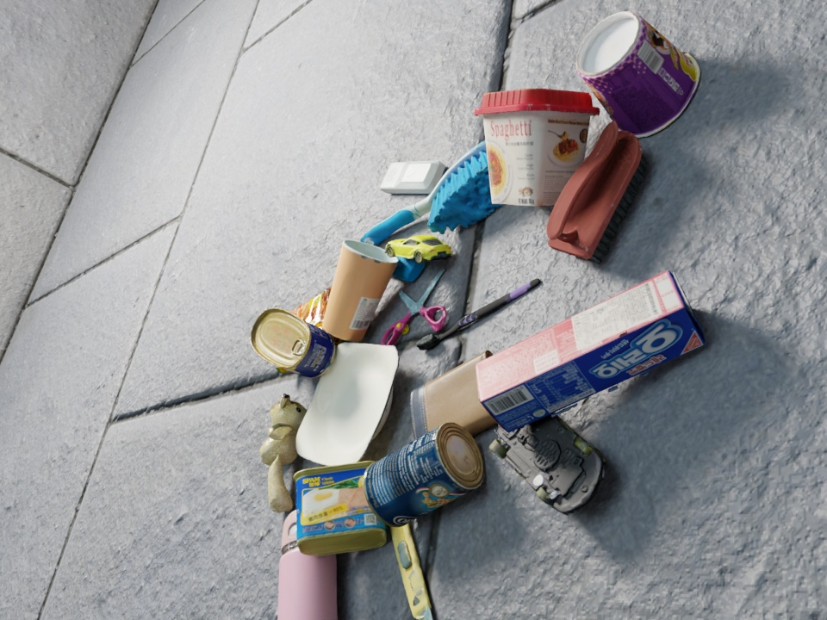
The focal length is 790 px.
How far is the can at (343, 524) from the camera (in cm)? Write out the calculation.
Opposite edges: (339, 465), (339, 554)
Real size ≈ 10.0 cm
Size in pixels = 554 - 465 = 89 px
Depth = focal length × real size / size in pixels = 790 × 10.0 / 89 = 88.8 cm
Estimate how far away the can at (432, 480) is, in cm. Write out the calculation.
Opposite edges: (369, 505), (480, 448)
Real size ≈ 13.1 cm
Size in pixels = √((480 - 369)² + (505 - 448)²) = 125 px
Depth = focal length × real size / size in pixels = 790 × 13.1 / 125 = 82.8 cm
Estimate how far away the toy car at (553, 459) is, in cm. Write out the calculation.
Opposite edges: (497, 427), (586, 504)
Real size ≈ 11.1 cm
Size in pixels = √((586 - 497)² + (504 - 427)²) = 118 px
Depth = focal length × real size / size in pixels = 790 × 11.1 / 118 = 74.3 cm
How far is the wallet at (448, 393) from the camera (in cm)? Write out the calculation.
Opposite edges: (479, 354), (479, 433)
Real size ≈ 8.8 cm
Size in pixels = 433 - 354 = 79 px
Depth = focal length × real size / size in pixels = 790 × 8.8 / 79 = 88.0 cm
